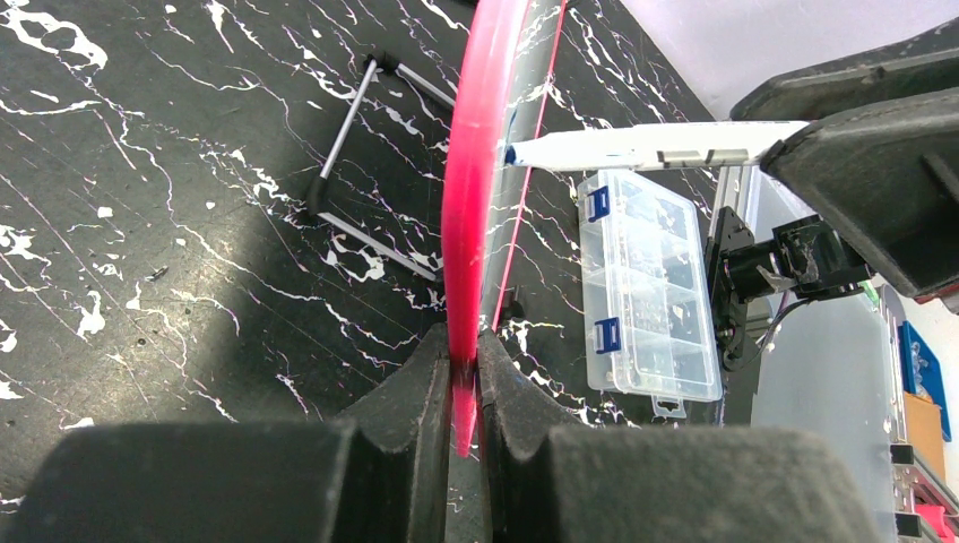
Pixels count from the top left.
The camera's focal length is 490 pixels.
fingertips → the marker ... 3.0 inches
